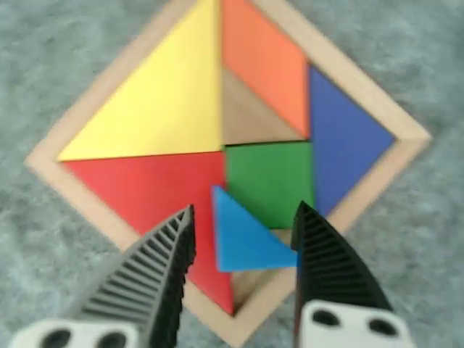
In pixel coordinates where y counts downward from the top row, which of the small tan triangle located at <246, 117> or the large red triangle located at <153, 191> has the larger y value? -> the large red triangle
Starting your eye at the large yellow triangle located at <160, 101> in the image and moving it to the green square located at <268, 177>, does your gaze move right or left? -> right
Tapping the green square located at <268, 177> on its right side as the camera sees it: will that move the green square located at <268, 177> away from the large yellow triangle located at <160, 101>? -> no
